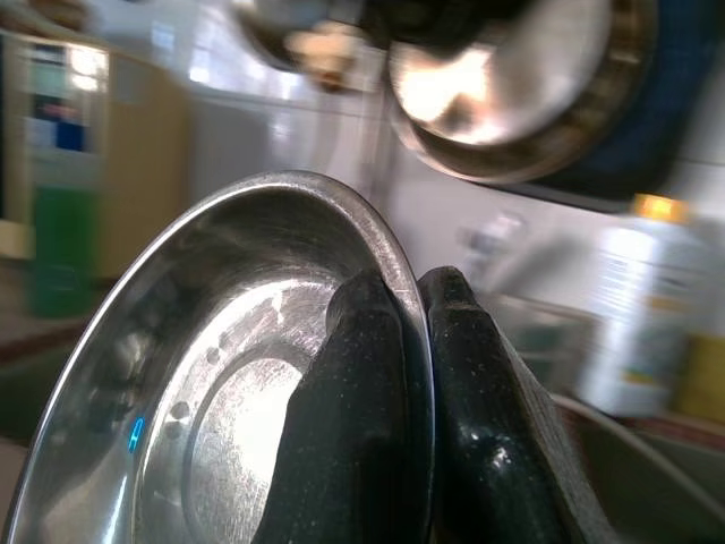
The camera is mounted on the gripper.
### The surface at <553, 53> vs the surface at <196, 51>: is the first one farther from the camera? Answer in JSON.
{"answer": false}

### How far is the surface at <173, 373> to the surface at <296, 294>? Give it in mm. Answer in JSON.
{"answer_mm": 64}

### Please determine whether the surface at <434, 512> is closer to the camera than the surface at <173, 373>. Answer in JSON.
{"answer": true}

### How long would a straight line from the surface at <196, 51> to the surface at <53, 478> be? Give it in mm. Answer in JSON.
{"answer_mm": 663}

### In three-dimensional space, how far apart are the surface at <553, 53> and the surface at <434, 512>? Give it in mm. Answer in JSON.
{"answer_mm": 469}

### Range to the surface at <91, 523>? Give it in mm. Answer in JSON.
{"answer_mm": 158}

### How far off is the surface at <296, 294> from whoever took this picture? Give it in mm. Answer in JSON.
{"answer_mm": 160}

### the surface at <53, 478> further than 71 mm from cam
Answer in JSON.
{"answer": true}

